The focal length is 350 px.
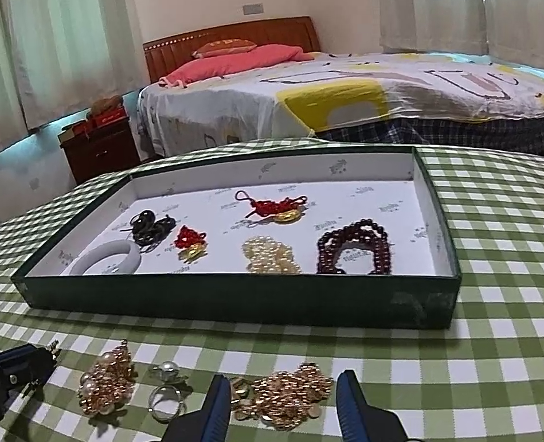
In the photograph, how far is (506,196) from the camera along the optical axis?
0.943 ft

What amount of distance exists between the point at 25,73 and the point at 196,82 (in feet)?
3.98

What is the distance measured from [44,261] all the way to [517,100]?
46.49 inches

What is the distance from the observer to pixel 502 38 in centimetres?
125.4

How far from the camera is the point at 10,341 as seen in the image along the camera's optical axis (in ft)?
0.71

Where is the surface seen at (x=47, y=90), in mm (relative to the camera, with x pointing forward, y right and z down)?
(1898, -1473, -966)

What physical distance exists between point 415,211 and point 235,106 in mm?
541

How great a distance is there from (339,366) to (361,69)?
39.56 inches

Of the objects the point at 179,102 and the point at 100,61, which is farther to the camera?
the point at 100,61

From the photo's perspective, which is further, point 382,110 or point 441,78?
point 441,78

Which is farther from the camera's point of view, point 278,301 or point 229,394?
point 278,301

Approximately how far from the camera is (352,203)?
30.0cm

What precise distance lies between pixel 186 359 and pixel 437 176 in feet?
0.99

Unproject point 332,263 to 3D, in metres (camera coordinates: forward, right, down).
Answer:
(0.217, 0.038, 0.026)

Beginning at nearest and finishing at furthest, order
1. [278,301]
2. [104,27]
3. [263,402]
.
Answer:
[263,402] < [278,301] < [104,27]

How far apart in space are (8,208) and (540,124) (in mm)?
3063

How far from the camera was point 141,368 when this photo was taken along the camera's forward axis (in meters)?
0.17

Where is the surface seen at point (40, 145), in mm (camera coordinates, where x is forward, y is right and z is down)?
(2078, -1615, -626)

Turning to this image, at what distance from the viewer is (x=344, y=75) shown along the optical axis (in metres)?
0.75

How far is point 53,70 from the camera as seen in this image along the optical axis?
6.182ft

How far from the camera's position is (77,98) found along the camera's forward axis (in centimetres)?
205.4

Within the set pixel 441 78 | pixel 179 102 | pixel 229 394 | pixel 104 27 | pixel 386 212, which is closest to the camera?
pixel 229 394

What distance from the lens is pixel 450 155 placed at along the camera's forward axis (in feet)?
1.23
